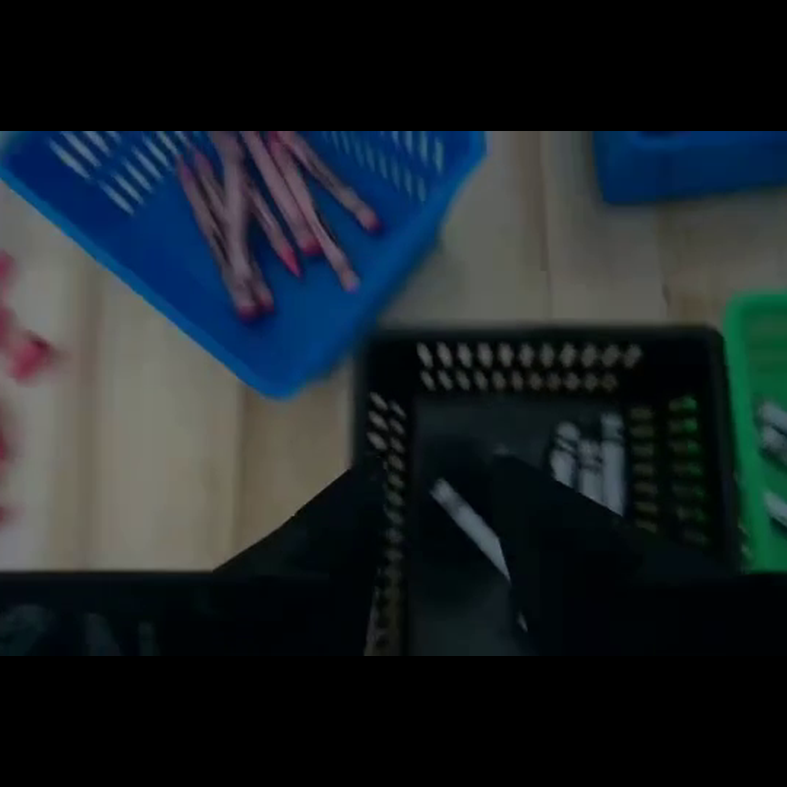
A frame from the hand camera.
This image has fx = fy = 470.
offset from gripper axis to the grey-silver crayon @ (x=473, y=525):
1.7 centimetres to the right and 5.4 centimetres down
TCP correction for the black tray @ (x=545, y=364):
3.9 centimetres to the right and 1.1 centimetres up
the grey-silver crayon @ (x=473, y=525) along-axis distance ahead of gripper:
6.0 centimetres
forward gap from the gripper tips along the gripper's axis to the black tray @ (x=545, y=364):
6.0 centimetres
